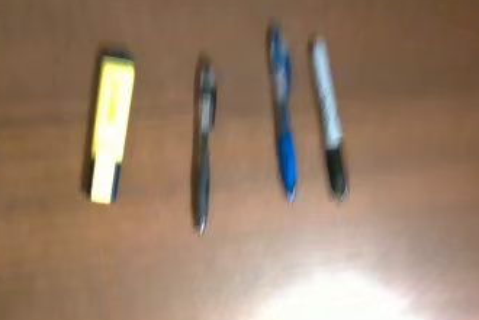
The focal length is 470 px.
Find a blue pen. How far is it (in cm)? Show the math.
Pixel: (280, 56)
Endpoints: (277, 28), (292, 200)
Size in pixels = √((292 - 277)² + (200 - 28)²) = 173 px
Actual size ≈ 14.8 cm
Depth = focal length · actual size / size in pixels = 470 · 14.8 / 173 = 40.2 cm
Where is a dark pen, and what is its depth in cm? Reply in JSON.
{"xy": [206, 72], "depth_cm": 39.4}
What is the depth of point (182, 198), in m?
0.40
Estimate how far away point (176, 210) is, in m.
0.40
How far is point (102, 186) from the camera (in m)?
0.38
